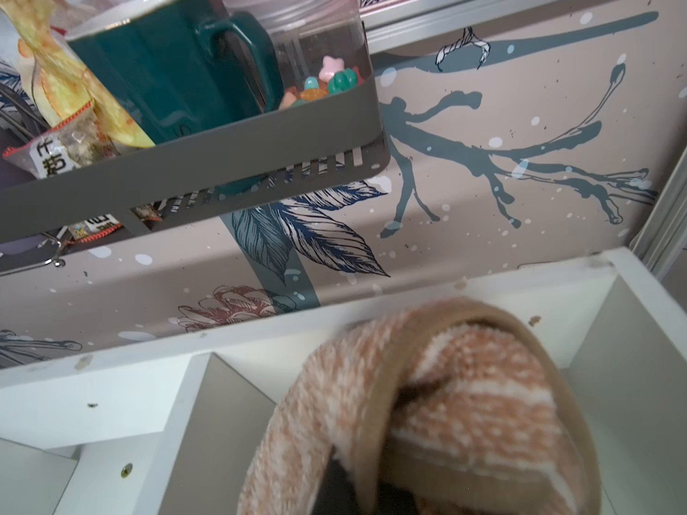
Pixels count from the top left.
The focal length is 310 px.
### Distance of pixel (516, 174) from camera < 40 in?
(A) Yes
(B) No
(A)

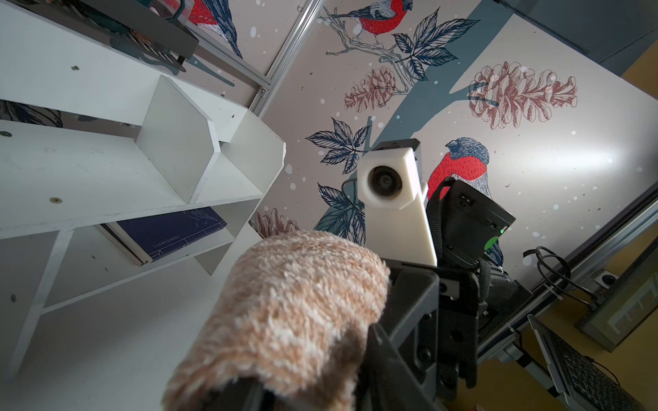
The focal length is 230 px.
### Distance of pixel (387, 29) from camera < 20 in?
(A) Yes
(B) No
(B)

